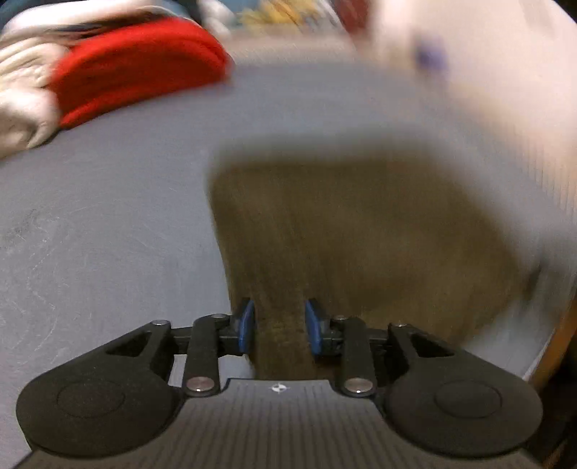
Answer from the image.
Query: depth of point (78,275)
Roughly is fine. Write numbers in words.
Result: Twenty-four centimetres
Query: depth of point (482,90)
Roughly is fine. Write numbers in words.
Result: Ninety-one centimetres
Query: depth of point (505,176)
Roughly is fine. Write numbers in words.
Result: Forty-four centimetres
